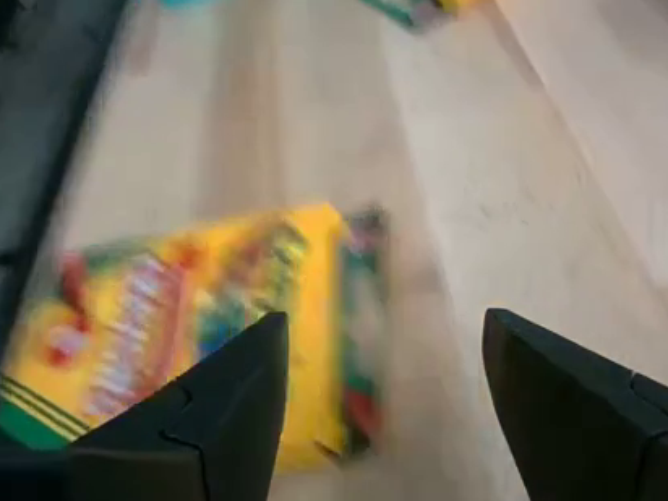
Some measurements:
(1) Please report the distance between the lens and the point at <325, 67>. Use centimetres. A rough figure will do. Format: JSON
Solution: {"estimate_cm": 21}
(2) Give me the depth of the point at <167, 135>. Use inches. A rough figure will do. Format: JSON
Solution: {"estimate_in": 9}
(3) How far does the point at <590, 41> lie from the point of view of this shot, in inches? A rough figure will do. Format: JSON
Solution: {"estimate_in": 7}
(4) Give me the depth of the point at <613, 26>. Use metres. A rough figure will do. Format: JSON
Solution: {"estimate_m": 0.17}
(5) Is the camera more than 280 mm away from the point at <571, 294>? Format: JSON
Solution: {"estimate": false}
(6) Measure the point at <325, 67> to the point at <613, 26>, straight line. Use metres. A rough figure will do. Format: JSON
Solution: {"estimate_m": 0.11}
